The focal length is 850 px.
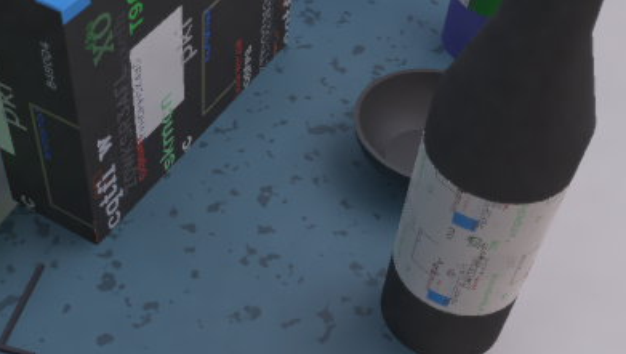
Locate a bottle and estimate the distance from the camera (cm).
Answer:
(511,119), 30.5 cm

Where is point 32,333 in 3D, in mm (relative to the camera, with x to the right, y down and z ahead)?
(-134, 75, 399)

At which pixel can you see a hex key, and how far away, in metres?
(15, 317), 0.400 metres

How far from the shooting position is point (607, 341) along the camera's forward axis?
430mm

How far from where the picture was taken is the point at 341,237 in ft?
1.500

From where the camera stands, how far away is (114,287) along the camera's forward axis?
422 millimetres

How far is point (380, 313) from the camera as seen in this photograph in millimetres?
427

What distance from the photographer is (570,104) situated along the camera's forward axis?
0.304 metres

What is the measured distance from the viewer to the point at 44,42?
34.6 cm

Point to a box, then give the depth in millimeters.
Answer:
[135,8], 376 millimeters

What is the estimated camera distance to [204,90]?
47.6 cm

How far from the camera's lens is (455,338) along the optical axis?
0.397 metres

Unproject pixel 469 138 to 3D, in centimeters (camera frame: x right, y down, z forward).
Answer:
(5.6, -1.4, 31.4)
